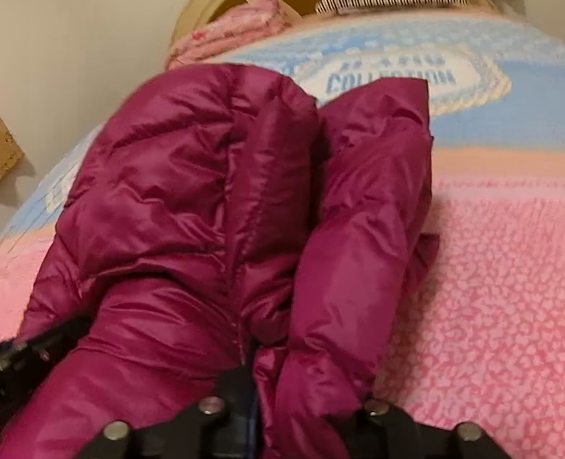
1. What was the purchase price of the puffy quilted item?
The price of the quilted item cannot be determined from the photo.
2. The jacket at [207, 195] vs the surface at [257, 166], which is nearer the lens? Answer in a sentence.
The surface at [257, 166] is nearer.
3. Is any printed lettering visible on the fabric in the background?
Yes, printed lettering is visible on the fabric in the background.
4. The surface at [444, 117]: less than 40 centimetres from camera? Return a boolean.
True
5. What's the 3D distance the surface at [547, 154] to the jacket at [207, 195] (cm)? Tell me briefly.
25.2 centimetres or so.
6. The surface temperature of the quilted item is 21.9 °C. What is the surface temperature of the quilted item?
The surface temperature of the quilted item is 21.9 °C.
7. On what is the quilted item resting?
On a pink and blue patterned cover.
